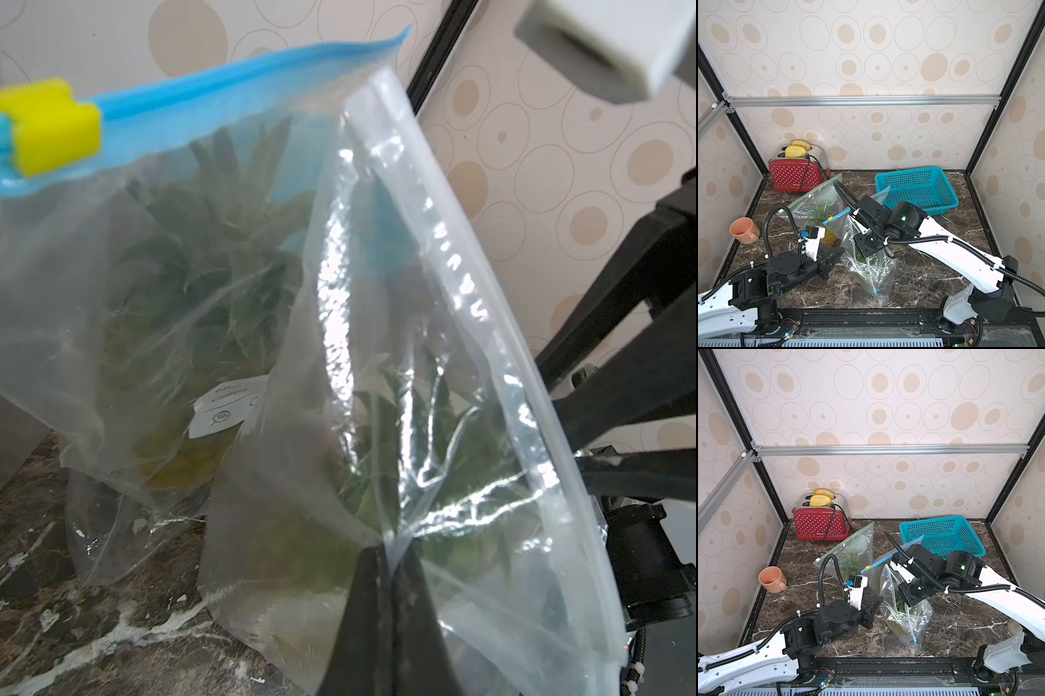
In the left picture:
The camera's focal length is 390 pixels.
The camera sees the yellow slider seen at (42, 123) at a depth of seven centimetres.
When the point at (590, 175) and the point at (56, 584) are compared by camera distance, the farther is the point at (590, 175).
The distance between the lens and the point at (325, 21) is sixty-two centimetres.
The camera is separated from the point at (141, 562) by twenty-eight centimetres.
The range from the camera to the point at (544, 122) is sixty-four centimetres.
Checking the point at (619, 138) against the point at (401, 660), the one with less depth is the point at (401, 660).
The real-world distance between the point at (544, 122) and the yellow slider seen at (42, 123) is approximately seventy-six centimetres.
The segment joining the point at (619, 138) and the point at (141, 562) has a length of seventy-six centimetres.
